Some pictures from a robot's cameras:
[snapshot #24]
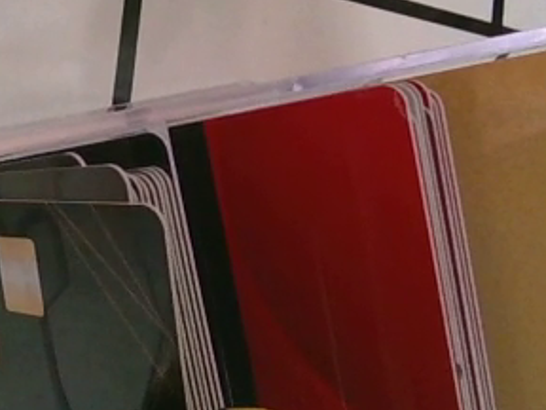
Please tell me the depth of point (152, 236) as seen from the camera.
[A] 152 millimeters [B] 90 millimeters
[B]
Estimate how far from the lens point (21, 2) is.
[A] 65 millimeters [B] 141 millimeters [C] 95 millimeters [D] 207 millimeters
[B]
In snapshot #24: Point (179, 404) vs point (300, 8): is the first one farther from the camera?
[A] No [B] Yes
[A]
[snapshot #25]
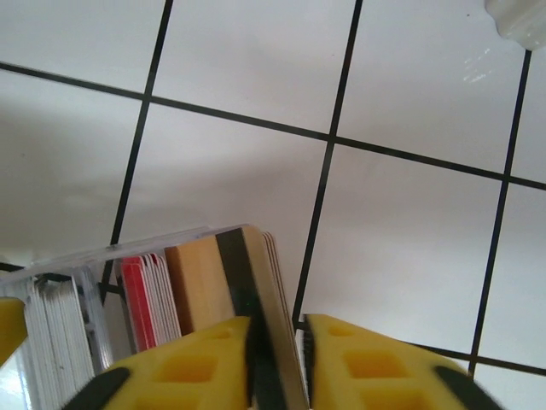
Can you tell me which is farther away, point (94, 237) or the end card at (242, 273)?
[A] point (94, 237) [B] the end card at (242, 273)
[A]
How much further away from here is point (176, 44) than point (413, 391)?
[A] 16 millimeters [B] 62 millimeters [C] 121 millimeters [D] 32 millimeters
[C]
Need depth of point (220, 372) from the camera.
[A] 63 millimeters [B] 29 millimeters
[A]
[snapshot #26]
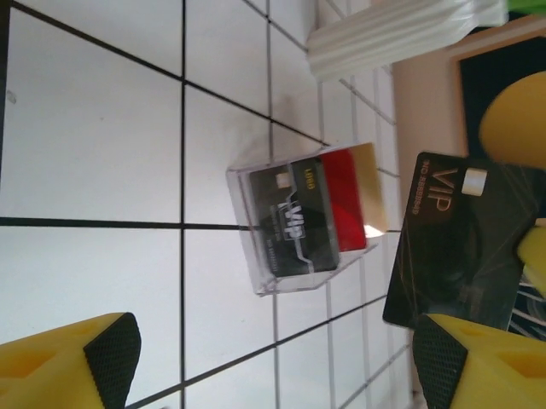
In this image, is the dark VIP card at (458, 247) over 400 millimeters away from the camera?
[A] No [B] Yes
[A]
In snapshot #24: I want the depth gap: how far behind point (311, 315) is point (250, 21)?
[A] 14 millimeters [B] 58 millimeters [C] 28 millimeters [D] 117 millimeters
[B]
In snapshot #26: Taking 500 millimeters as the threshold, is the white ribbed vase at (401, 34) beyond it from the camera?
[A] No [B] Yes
[A]
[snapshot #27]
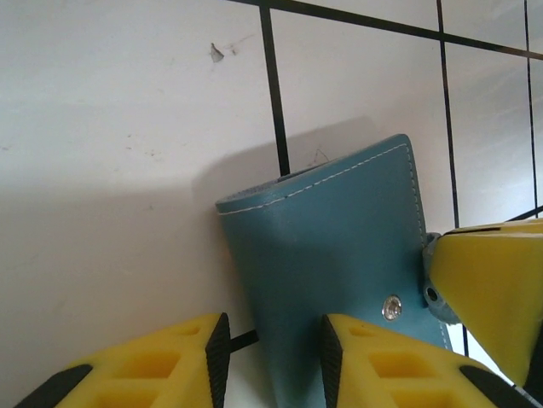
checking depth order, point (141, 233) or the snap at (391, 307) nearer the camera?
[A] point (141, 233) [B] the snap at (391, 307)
[A]
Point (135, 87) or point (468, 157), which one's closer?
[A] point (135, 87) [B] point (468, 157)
[A]
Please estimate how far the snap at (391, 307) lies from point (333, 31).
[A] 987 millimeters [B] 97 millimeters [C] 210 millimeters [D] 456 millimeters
[B]
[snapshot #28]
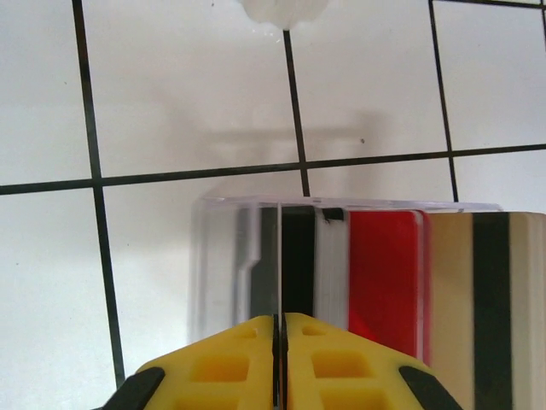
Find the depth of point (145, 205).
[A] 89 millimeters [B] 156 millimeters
[B]
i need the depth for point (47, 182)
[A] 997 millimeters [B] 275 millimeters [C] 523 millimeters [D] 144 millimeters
[D]
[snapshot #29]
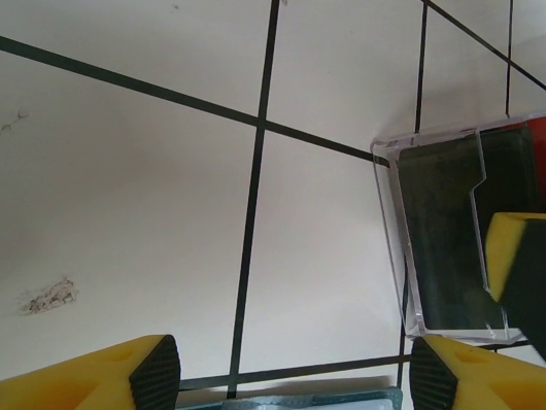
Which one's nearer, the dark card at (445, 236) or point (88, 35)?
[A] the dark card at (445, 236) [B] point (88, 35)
[B]
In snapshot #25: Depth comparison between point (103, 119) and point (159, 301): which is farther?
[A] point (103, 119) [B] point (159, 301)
[A]
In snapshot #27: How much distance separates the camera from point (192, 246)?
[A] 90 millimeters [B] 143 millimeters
[A]
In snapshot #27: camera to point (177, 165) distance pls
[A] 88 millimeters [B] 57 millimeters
[A]
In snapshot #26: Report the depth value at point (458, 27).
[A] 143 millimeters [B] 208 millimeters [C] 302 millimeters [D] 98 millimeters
[C]
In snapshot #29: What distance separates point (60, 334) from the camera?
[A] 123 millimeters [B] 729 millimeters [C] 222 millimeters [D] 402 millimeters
[A]
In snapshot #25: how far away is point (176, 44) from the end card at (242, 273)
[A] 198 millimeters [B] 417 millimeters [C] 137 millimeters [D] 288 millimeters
[C]
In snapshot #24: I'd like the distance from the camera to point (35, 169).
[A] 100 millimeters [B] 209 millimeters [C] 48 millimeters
[A]
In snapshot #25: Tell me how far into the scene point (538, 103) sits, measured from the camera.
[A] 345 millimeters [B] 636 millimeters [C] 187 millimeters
[C]
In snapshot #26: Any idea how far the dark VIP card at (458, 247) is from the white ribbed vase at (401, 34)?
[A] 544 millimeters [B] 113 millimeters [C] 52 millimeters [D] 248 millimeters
[D]
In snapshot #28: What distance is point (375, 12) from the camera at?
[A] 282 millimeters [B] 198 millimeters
[B]
